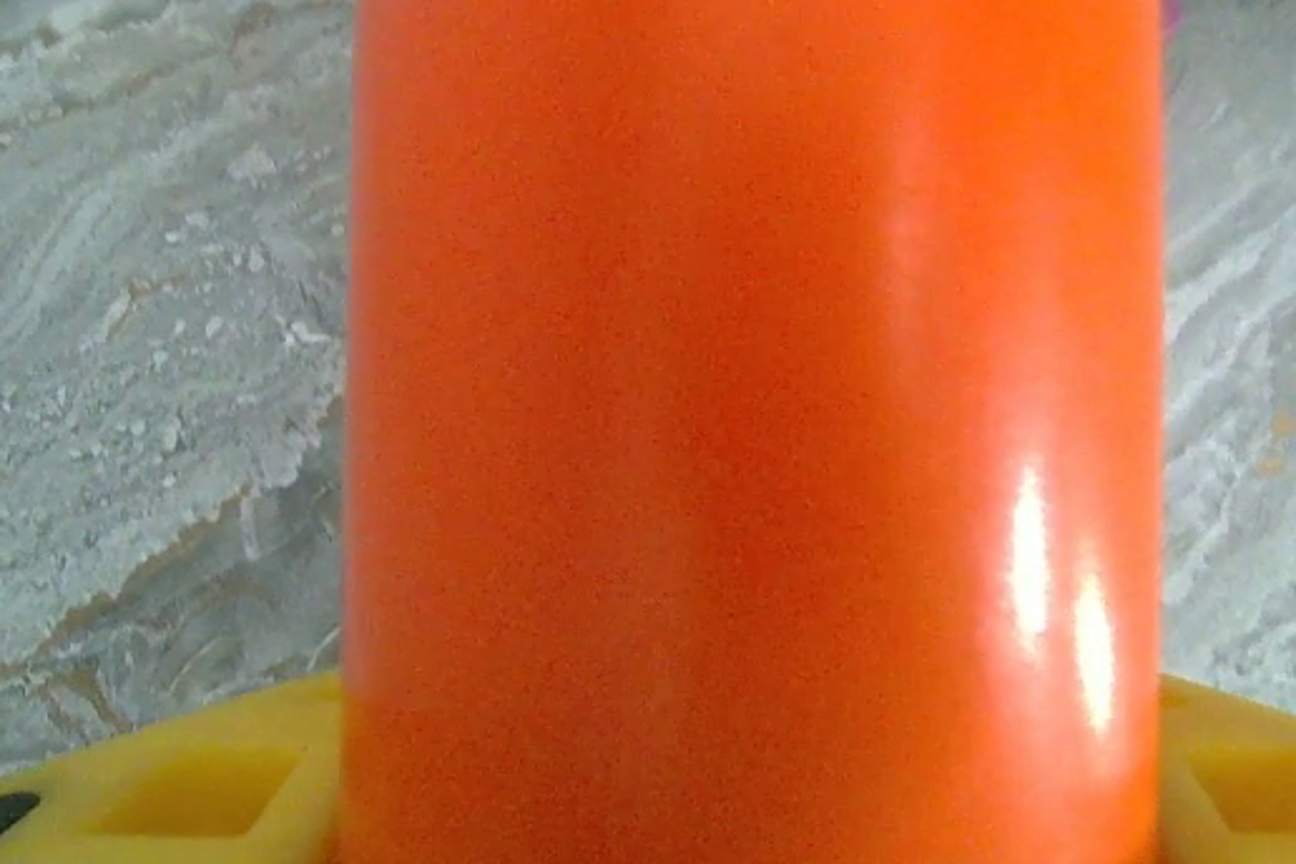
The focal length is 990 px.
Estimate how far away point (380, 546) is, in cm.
6.1
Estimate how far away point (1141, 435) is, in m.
0.062
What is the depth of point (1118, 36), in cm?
6.1
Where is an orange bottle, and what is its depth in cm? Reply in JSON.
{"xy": [754, 531], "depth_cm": 5.2}
